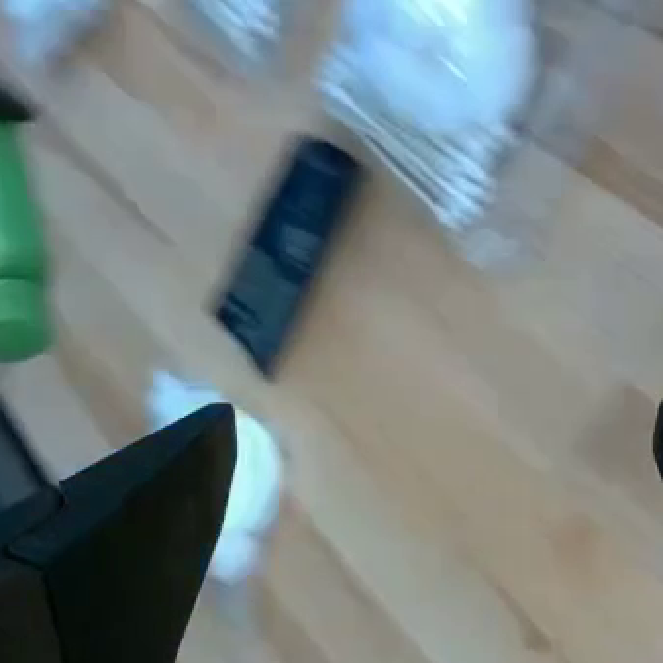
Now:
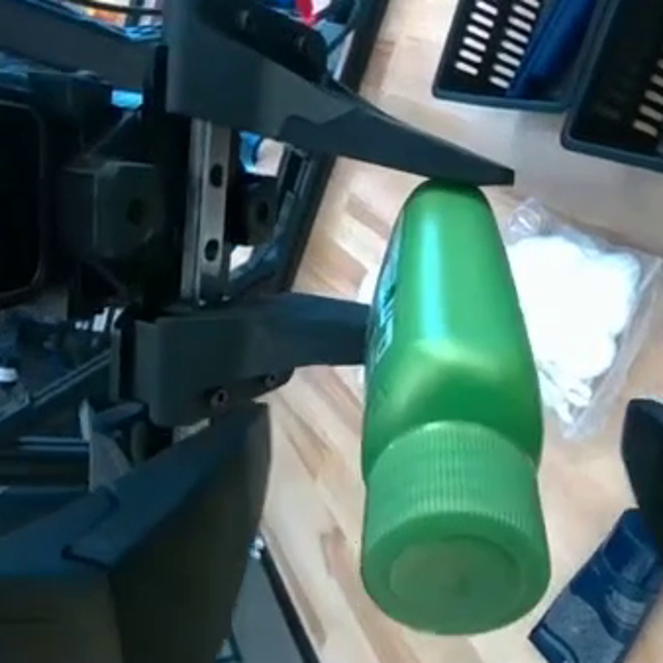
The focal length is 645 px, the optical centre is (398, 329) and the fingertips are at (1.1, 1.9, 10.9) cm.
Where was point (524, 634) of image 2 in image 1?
[209, 313]
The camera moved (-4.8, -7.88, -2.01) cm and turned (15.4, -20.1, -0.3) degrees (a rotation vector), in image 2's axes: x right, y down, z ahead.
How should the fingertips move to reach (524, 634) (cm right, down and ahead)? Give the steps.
Same point in image 1: (209, 313)
Lens distortion: small
Corrected for the turn = (209, 313) rotated by (-15.4, 20.1, 0.3) degrees = (439, 488)
Disparity in y = 488 − 634 = -146 px
Pixels from centre = 488 − 329 = 159 px
Depth = (focal length × move down − pixels from centre × move ahead) ÷ disparity = (645 × (-7.88) − 159 × (-2.01)) ÷ (-146) = (-5082.6 − (-319.59)) ÷ (-146) = -4763.01 ÷ (-146) = 32.6 cm
Right of the camera = (x − centre x) × depth ÷ focal length = (524 − 398) × 32.6 ÷ 645 = 6.4 cm
Down from the camera = (y − centre y) × depth ÷ focal length = (634 − 329) × 32.6 ÷ 645 = 15.4 cm
From the fingertips = (right, down, depth) − fingertips = (6.4, 15.4, 32.6) − (1.1, 1.9, 10.9) = (5.3, 13.5, 21.7) cm
Between the fingers? no
